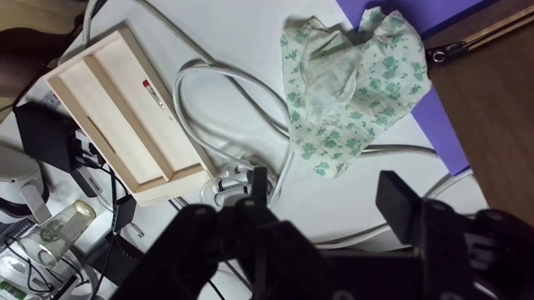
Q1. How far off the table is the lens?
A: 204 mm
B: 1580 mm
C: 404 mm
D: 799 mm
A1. C

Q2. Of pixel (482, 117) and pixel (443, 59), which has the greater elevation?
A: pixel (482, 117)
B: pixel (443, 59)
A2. A

